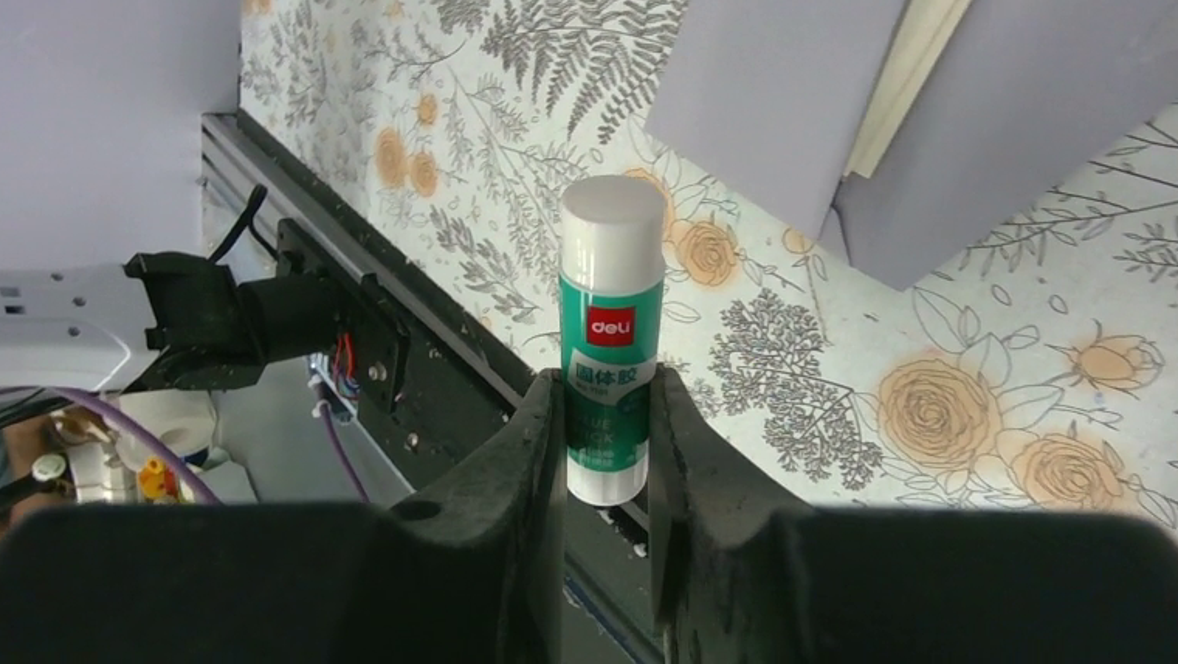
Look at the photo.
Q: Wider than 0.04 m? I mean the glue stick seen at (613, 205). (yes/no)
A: no
